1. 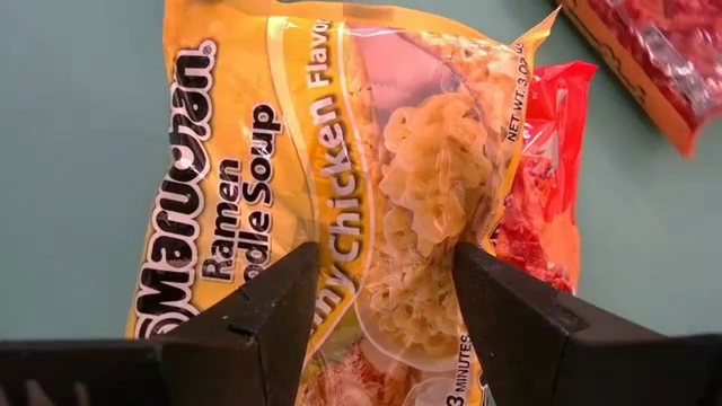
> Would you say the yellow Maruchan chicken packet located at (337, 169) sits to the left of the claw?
Yes.
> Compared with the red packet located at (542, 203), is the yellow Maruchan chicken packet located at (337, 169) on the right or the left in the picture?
Left.
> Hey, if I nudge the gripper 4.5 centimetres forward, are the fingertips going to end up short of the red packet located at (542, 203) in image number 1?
No.
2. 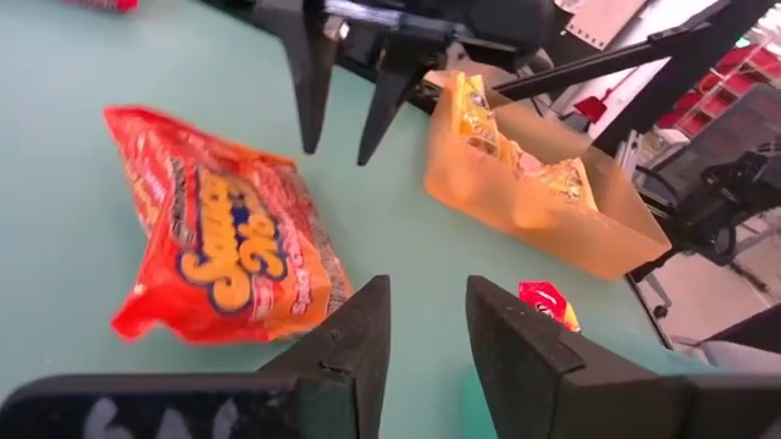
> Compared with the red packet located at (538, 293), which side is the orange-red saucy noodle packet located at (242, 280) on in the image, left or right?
Left.
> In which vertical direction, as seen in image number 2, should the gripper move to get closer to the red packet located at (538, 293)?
Down.
